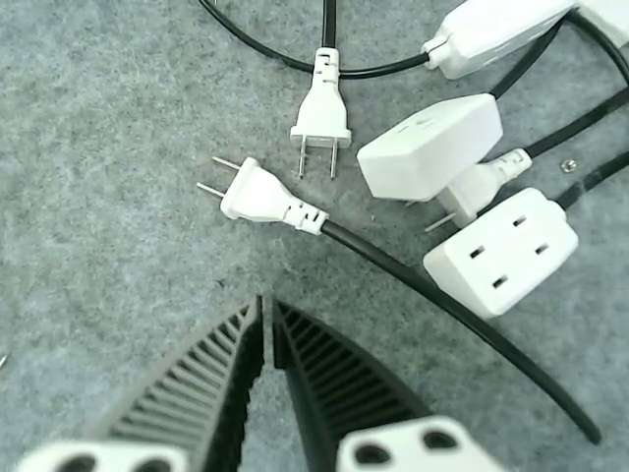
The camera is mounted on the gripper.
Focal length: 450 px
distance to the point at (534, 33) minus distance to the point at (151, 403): 51 millimetres
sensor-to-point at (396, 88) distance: 153 millimetres
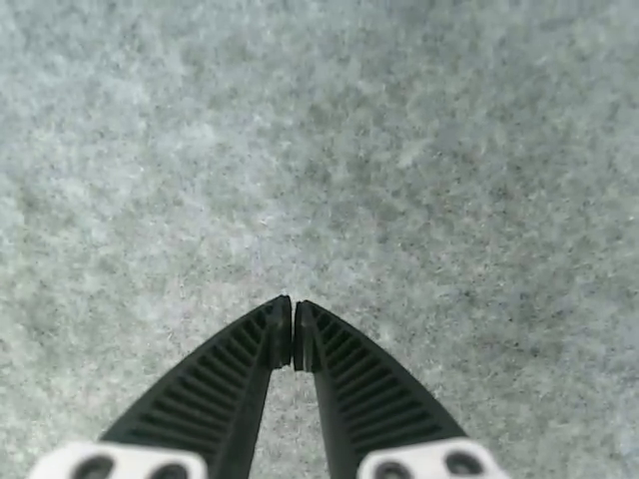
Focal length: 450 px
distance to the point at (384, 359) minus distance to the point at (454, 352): -52 millimetres
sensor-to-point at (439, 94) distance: 136 millimetres
